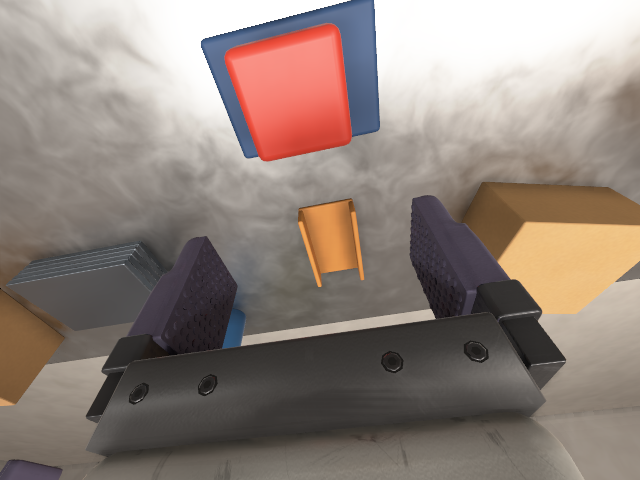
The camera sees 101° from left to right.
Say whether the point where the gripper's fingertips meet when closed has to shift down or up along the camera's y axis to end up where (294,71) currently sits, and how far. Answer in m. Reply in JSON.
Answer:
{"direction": "up", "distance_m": 0.132}

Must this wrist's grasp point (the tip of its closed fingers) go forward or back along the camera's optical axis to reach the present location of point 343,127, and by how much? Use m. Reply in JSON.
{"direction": "forward", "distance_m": 0.098}

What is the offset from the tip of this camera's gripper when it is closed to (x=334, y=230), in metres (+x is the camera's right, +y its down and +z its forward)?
(0.028, -0.020, 0.328)

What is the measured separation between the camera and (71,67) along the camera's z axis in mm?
300

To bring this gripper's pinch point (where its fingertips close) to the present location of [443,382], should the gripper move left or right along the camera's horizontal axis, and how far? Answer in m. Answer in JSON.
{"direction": "right", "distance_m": 0.028}

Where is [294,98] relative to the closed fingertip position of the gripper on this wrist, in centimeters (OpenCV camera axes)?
(-1.8, -11.8, 8.2)

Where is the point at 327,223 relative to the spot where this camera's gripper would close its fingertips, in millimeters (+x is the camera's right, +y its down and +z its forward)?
(16, -32, 317)

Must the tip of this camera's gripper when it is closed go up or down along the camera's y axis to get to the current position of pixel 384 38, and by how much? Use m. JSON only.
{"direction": "up", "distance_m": 0.229}

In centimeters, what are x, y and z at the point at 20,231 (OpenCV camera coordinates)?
(-50.4, -1.4, 44.3)

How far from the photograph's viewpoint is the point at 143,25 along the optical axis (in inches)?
10.98

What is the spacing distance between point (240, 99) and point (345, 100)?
0.281 ft

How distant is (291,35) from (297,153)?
8.6 cm

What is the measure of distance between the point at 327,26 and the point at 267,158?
0.11m

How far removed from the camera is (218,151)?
369mm

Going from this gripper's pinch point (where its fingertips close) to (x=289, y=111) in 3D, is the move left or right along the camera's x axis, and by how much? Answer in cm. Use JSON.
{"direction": "left", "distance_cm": 2.2}

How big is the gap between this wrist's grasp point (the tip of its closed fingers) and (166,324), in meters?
0.07

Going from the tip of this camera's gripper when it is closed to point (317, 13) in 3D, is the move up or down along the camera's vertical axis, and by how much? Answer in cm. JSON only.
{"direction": "up", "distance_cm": 22.4}

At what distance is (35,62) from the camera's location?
11.63 inches

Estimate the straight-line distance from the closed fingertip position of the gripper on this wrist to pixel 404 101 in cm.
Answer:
29.6

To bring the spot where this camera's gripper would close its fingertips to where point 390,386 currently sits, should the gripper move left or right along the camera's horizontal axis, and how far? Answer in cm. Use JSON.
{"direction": "right", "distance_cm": 1.8}
